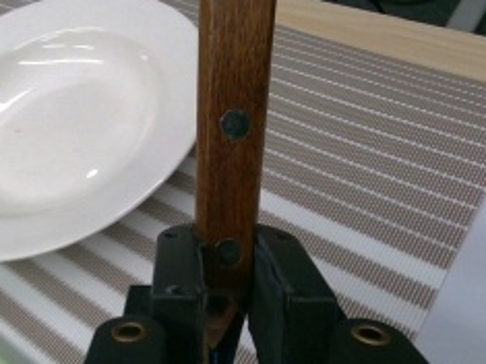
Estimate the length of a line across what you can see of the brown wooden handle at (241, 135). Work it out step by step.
Real size ≈ 1.2 cm
Edge pixels: (200, 132), (264, 137)
Apparent size = sqrt((264 - 200)^2 + (137 - 132)^2) = 64 px
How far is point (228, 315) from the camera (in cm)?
9.2
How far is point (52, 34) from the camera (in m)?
0.309
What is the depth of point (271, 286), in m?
0.079
